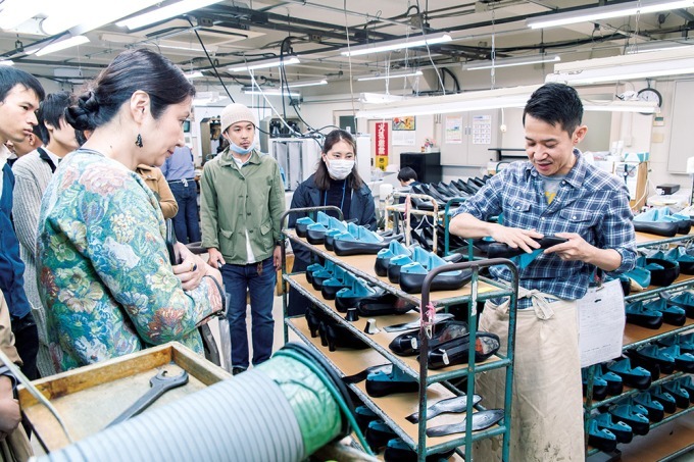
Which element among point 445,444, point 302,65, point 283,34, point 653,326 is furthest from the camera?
point 302,65

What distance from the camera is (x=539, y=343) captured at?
6.25ft

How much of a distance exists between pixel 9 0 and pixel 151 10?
106 centimetres

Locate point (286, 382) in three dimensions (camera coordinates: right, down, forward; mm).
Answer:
(-78, 194, 631)

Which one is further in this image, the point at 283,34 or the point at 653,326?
the point at 283,34

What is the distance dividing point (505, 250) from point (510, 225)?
0.96ft

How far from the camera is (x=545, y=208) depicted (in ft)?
6.41

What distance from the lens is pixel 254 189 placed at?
3268 millimetres

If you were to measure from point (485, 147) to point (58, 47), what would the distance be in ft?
25.6

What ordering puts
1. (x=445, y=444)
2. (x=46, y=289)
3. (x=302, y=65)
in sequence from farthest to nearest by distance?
(x=302, y=65) > (x=445, y=444) > (x=46, y=289)

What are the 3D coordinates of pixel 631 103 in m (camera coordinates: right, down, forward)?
(2.76, -1.24, 4.80)

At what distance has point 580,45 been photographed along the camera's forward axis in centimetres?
831

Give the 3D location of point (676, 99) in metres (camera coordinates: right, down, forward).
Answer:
(5.03, -2.01, 7.54)

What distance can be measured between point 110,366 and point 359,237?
170 centimetres

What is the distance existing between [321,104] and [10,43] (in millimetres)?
7928

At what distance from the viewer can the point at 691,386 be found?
300 cm

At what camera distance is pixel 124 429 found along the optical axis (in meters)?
0.54

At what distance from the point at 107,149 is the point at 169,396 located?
1.96 feet

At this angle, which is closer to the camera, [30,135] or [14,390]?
[14,390]

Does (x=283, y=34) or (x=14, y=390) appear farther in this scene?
(x=283, y=34)

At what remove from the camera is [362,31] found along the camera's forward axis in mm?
7680

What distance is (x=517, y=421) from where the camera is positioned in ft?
6.59

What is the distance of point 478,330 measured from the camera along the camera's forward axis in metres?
2.07
